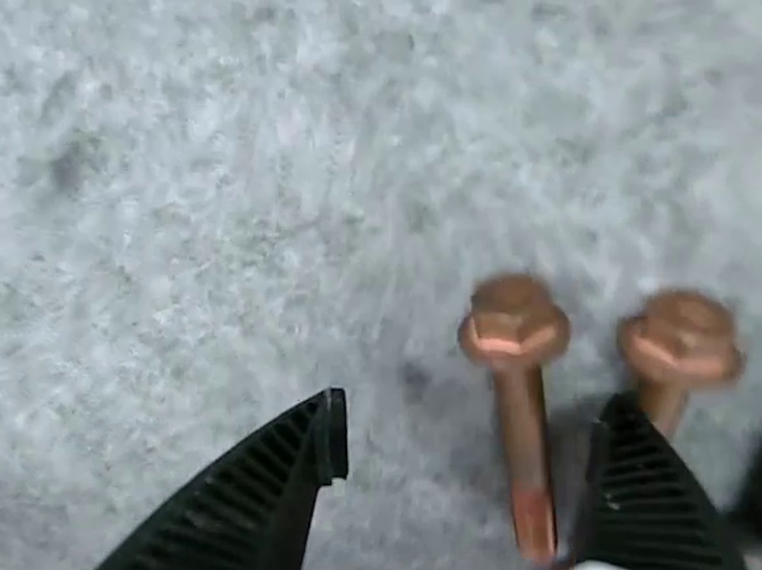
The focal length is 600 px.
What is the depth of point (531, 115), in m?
0.103
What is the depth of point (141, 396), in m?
0.151
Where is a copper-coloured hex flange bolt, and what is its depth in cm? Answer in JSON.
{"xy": [679, 346], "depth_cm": 10.8}
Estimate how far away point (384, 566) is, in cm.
16.8
